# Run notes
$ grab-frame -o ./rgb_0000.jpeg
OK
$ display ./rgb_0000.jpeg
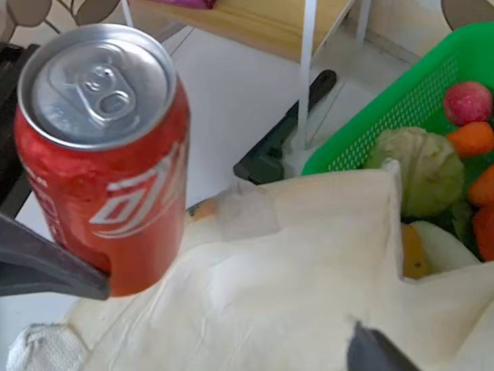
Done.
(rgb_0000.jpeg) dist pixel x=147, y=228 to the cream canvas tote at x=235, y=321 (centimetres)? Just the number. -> 22.6
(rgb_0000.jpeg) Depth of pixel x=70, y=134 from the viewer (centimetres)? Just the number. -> 13.5
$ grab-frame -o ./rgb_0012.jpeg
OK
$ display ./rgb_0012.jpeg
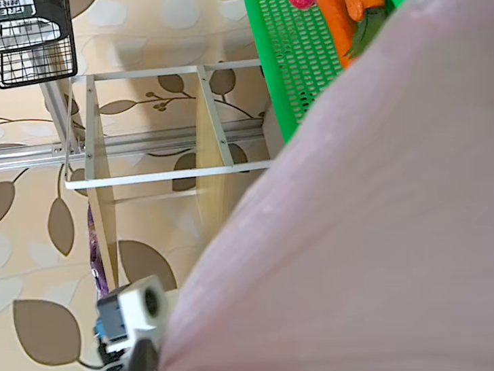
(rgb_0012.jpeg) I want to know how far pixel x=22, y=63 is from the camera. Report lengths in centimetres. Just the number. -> 44.7
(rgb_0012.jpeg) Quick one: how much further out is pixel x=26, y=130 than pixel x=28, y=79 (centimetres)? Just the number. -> 39.9
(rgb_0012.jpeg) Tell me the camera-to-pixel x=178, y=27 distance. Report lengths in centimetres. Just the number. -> 69.6
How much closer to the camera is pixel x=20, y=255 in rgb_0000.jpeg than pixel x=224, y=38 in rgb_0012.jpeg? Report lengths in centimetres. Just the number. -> 57.2
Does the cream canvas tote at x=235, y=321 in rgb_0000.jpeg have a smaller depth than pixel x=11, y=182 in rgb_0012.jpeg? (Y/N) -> Y
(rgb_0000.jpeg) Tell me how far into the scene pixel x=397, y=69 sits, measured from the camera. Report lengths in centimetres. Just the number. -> 72.2
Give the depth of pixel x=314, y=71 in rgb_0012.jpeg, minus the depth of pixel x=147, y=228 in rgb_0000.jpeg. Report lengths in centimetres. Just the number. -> 37.7
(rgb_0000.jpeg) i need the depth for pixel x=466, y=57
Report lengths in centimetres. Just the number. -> 63.1
